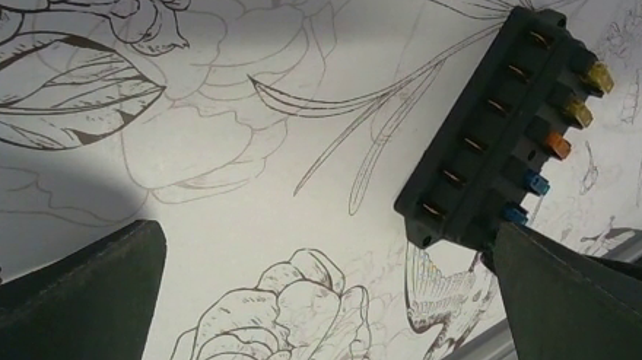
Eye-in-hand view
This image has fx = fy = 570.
How long would the fuse box be if I held it up to a ruler? I need it in centimetres. Answer in JSON.
=> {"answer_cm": 9.0}
What's the minimum gripper opening that fits around the fuse box? I need it in centimetres. Answer in JSON.
=> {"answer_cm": 4.4}
distance from camera to the fuse box? I need it in centimetres. Answer in JSON.
=> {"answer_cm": 21.9}
